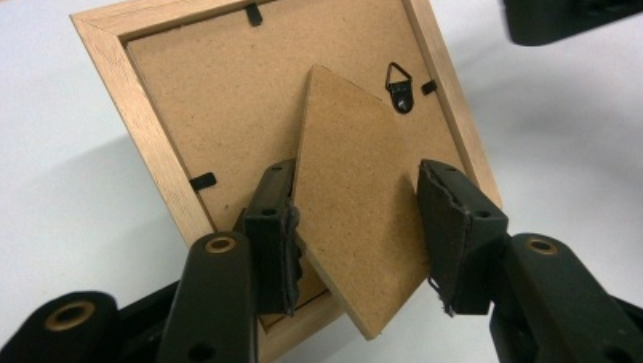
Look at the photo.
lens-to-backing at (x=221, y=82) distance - 10 cm
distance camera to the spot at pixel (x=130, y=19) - 9 cm
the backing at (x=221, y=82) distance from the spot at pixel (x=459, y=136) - 9 cm
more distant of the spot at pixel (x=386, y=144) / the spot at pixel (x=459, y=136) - the spot at pixel (x=459, y=136)
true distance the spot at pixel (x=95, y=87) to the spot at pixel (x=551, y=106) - 28 cm
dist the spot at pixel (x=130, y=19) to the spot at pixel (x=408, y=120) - 9 cm
